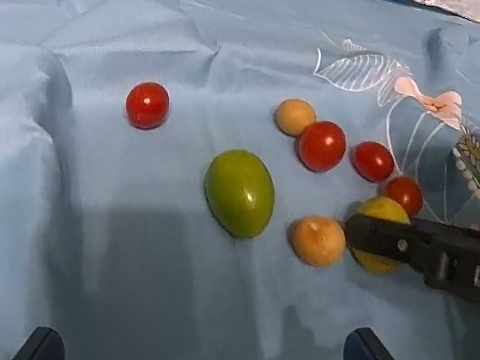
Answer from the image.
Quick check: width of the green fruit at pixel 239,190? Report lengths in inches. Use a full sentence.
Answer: To grasp the green fruit at pixel 239,190, the gripper must open about 1.3 inches.
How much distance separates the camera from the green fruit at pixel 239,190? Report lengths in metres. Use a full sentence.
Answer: The estimated depth of the green fruit at pixel 239,190 from the camera is 0.177 metres.
